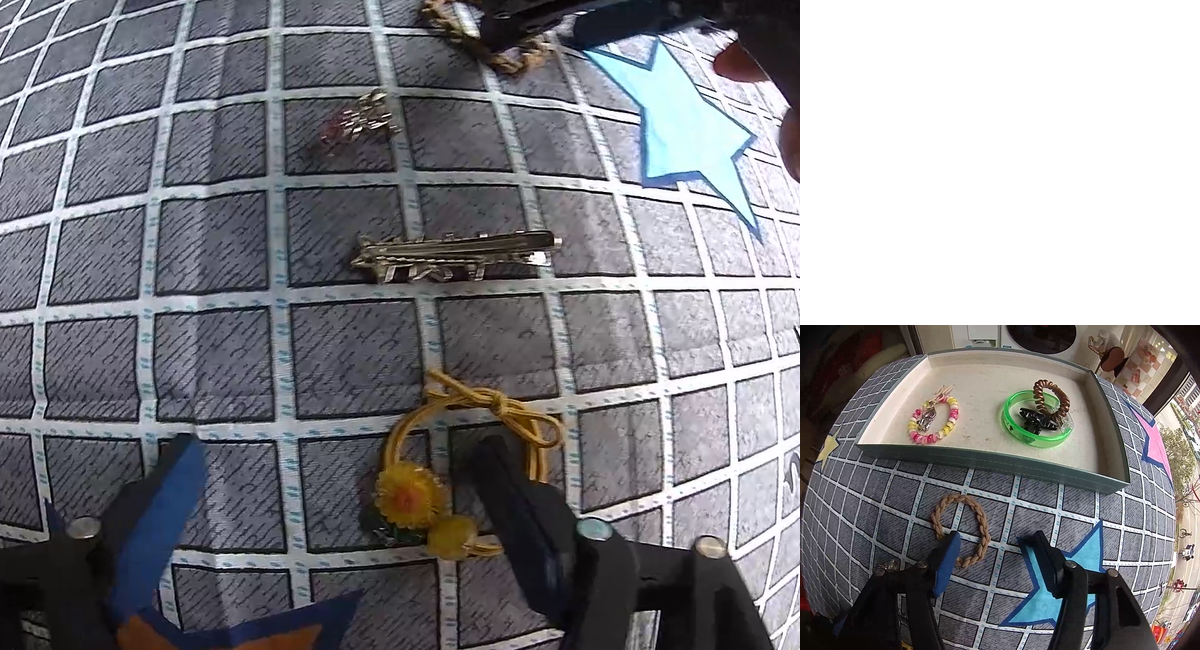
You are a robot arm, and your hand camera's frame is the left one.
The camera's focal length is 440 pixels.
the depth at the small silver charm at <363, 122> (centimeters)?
Approx. 13.9 centimeters.
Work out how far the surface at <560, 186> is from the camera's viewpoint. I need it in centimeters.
Approx. 15.1 centimeters.
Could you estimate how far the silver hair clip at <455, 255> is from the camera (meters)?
Approx. 0.132 meters.
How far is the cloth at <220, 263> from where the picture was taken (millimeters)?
Approx. 127 millimeters.
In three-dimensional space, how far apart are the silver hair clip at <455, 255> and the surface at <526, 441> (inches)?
Approx. 2.4 inches.
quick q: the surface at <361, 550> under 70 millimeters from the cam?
No.
